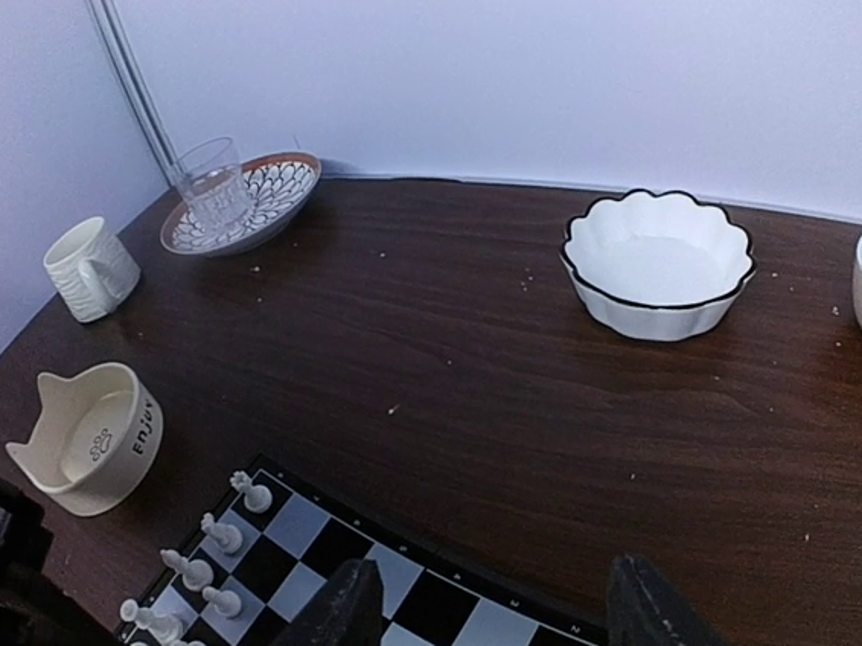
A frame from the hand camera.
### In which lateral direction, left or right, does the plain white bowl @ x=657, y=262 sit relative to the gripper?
right

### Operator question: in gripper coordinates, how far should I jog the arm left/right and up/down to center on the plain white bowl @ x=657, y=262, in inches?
right by 5.1; down by 1.4

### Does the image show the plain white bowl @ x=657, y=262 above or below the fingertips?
above

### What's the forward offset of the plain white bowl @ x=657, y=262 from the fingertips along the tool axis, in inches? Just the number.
12.1

